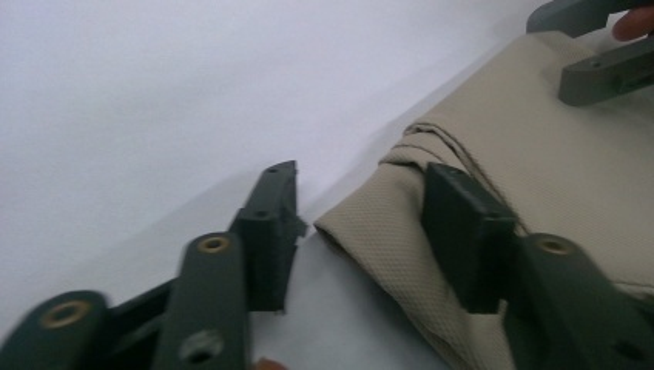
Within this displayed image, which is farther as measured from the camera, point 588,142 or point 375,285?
point 588,142

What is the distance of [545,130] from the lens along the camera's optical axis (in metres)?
0.150

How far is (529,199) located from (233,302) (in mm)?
113

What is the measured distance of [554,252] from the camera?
6.5 centimetres

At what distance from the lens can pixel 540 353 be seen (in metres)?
0.058

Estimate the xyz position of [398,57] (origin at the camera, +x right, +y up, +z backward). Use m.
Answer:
(0.035, 0.062, -0.162)

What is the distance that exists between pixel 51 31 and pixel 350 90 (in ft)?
0.380

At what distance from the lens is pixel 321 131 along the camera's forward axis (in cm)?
13.0

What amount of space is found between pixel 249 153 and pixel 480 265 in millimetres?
81

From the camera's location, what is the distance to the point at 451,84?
163 millimetres

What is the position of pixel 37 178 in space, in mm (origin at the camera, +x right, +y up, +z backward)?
(-86, 2, -98)

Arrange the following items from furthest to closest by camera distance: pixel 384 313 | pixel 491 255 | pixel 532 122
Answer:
pixel 532 122
pixel 384 313
pixel 491 255

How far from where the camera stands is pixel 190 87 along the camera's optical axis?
0.126 meters

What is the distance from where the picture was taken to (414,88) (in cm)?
15.5

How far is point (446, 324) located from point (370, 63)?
4.56 inches

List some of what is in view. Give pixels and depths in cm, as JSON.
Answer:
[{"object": "fabric", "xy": [540, 178], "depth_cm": 13.1}]

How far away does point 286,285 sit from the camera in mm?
81

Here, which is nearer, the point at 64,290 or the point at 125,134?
the point at 64,290
